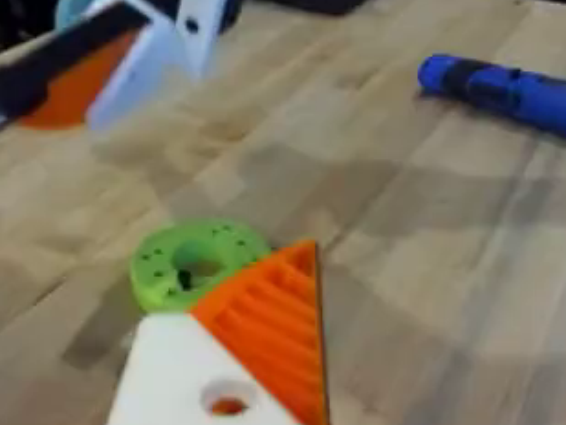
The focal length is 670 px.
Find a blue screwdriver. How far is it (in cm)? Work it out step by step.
Pixel: (535, 98)
Edges: (536, 129), (548, 76)
Size in the image = √((548 − 536)² + (129 − 76)²) = 54 px
Real size ≈ 4.7 cm
Distance = focal length × real size ÷ size in the image = 670 × 4.7 ÷ 54 = 58.3 cm
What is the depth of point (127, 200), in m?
0.493
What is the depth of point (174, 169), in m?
0.529
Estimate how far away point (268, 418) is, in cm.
10.8
